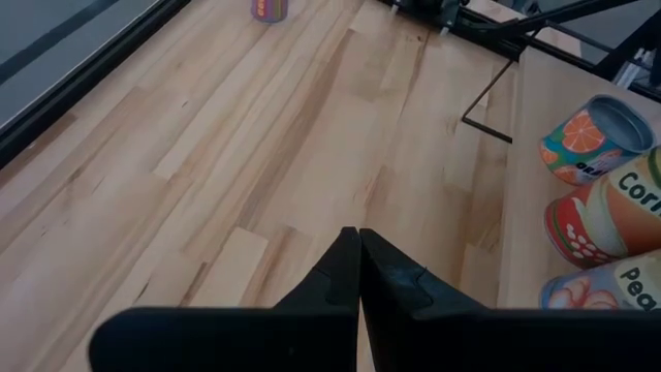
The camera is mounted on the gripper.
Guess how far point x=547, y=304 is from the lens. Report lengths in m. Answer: 0.246m
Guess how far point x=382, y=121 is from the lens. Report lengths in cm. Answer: 51.5cm
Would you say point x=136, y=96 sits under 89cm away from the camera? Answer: Yes
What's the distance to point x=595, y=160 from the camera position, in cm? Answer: 30.0cm
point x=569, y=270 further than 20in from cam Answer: No
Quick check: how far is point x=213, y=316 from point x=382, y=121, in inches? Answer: 19.8in
